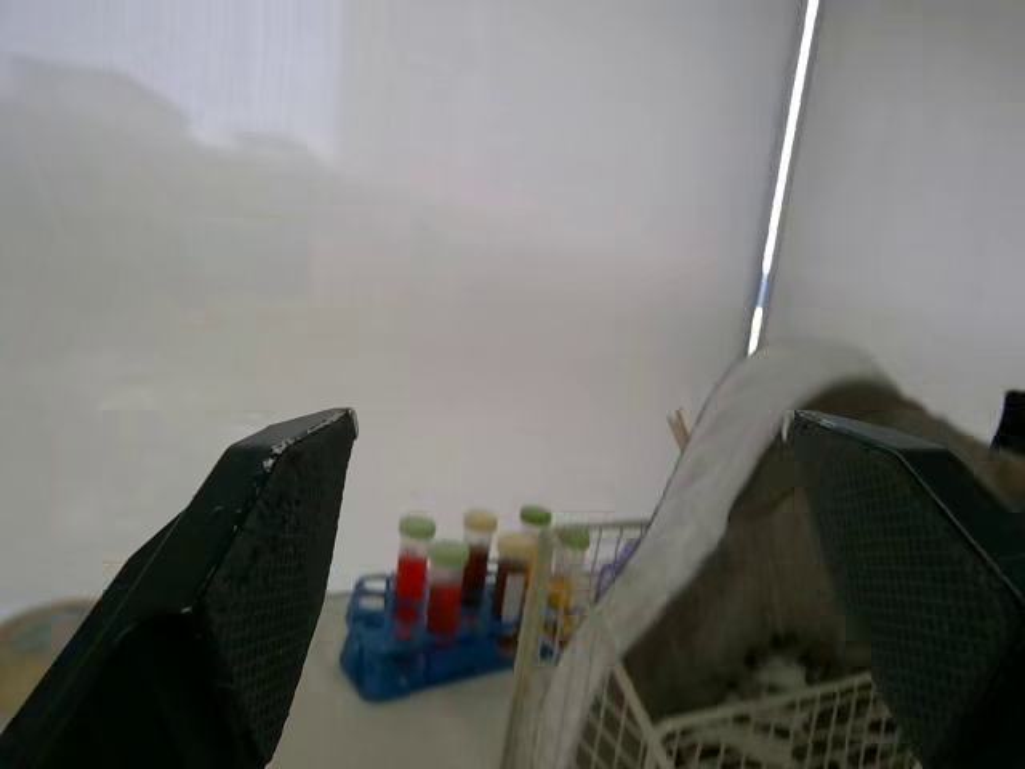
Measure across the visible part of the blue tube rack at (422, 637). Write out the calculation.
Real size ≈ 14.1 cm
Endpoints: (347, 637), (499, 639)
Apparent size = √((499 - 347)² + (639 - 637)²) = 152 px
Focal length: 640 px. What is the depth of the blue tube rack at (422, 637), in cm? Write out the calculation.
Depth = focal length × real size / apparent size = 640 × 14.1 / 152 = 59.4 cm
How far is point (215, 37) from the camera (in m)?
0.644
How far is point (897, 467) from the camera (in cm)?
7.6
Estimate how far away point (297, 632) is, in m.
0.078
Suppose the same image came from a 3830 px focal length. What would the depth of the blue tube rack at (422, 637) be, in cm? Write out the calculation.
Depth = focal length × real size / apparent size = 3830 × 14.1 / 152 = 355.3 cm
